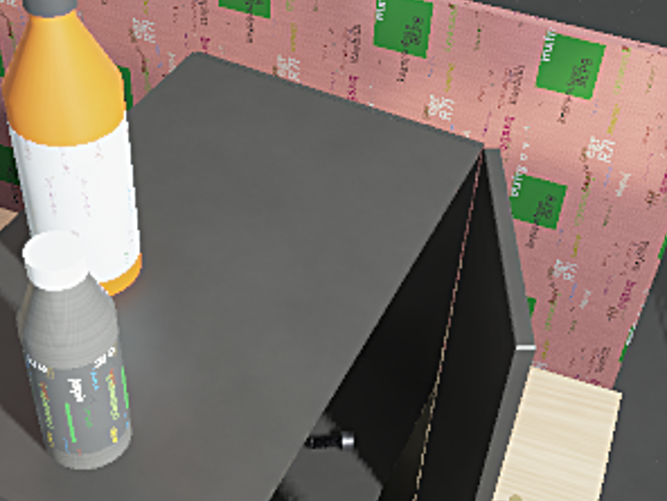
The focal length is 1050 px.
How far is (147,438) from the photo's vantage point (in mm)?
636

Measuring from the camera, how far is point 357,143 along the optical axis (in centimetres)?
86.4

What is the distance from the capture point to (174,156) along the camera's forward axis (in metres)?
0.837

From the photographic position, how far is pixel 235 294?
0.730 meters

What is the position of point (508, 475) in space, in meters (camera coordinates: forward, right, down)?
(1.372, 0.231, 0.296)

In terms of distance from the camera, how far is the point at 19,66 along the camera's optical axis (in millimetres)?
617

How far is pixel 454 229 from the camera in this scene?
93.6 centimetres

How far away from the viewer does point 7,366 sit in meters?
0.672

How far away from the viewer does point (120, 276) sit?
0.718 meters

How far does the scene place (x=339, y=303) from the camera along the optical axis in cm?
72.9
